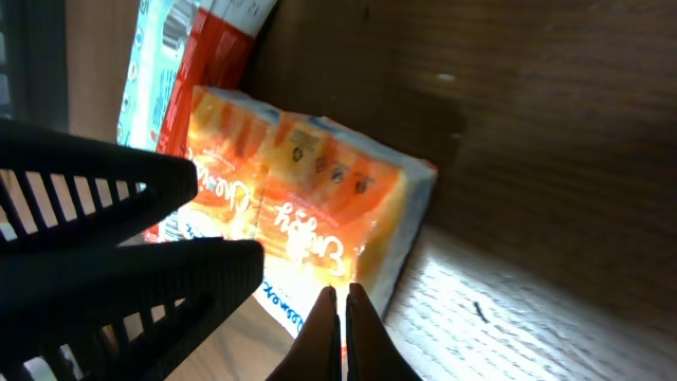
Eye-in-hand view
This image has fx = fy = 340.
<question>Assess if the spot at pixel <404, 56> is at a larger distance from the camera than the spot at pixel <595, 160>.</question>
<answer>yep</answer>
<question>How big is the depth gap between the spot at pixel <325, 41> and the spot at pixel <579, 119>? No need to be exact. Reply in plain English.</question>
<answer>Looks like 47 mm.</answer>
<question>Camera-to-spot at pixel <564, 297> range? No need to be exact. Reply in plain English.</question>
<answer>That's 90 mm.</answer>
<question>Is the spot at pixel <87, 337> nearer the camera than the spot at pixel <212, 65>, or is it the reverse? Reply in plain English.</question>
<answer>It's the spot at pixel <87, 337>.</answer>
